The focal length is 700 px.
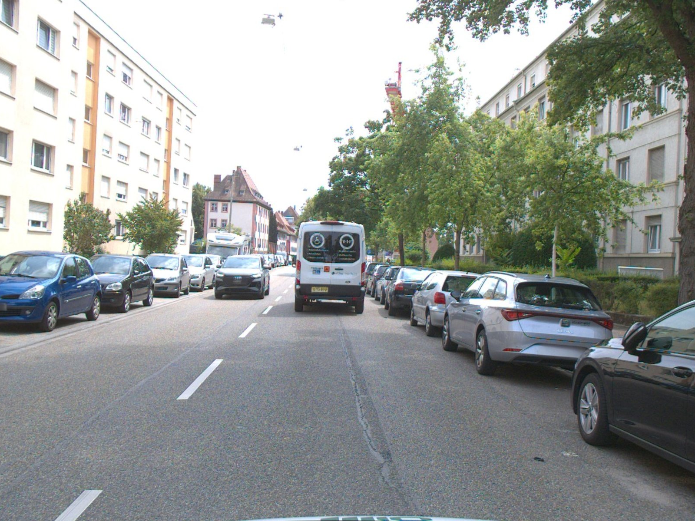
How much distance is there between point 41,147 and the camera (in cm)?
3393

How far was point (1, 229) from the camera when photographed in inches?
1207

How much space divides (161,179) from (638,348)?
198ft

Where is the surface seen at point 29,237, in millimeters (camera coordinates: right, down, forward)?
(-14926, -1020, 32717)

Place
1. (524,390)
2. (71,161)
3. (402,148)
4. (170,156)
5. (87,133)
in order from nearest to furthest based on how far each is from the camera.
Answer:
1. (524,390)
2. (402,148)
3. (71,161)
4. (87,133)
5. (170,156)

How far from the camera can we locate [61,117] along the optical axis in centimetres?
3554

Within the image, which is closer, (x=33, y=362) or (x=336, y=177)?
(x=33, y=362)

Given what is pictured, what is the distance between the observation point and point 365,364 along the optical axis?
10270 mm

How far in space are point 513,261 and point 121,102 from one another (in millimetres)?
32483

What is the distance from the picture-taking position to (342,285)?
61.9ft

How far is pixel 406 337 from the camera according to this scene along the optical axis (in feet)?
47.2

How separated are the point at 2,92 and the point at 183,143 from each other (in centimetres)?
3940

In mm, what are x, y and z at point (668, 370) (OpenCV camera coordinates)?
(2388, 776, 5248)

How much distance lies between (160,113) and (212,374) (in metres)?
55.5

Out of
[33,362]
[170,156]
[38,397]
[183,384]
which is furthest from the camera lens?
[170,156]

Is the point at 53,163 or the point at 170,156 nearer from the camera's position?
the point at 53,163

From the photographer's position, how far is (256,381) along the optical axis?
28.7 ft

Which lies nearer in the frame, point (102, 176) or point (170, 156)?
point (102, 176)

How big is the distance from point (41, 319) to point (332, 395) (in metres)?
7.93

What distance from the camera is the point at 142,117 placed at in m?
56.5

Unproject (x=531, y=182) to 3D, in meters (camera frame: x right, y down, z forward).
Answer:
(5.84, -2.38, 22.38)

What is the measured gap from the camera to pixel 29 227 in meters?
32.8

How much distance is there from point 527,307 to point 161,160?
57.0 m
